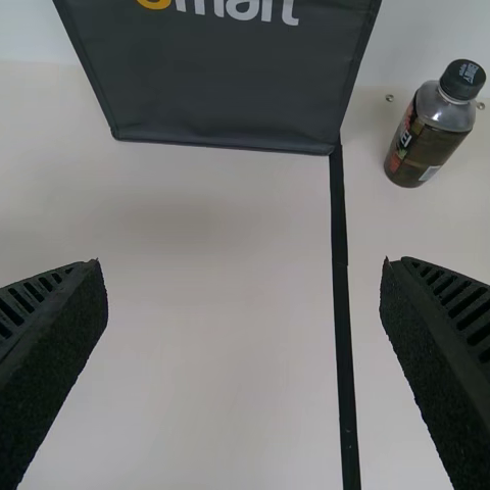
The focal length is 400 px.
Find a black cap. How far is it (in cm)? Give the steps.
Location: (462, 80)
Edges: (451, 97), (474, 63)
Size in pixels = sqrt((474 - 451)^2 + (97 - 63)^2) = 41 px
Real size: about 3.9 cm
Depth = focal length * real size / size in pixels = 400 * 3.9 / 41 = 38.0 cm
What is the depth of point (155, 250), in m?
0.466
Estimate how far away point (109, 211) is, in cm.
48.4
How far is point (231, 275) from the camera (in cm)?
45.9
